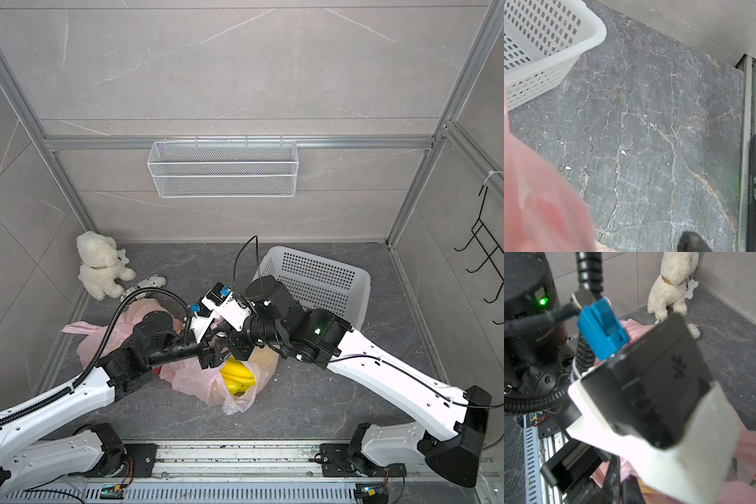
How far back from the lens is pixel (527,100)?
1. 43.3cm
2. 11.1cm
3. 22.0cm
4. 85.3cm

1. 43.3cm

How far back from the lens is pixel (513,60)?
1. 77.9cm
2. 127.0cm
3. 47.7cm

3. 47.7cm

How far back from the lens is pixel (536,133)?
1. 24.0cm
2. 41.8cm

2. 41.8cm

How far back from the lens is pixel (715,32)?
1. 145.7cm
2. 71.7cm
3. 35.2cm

2. 71.7cm

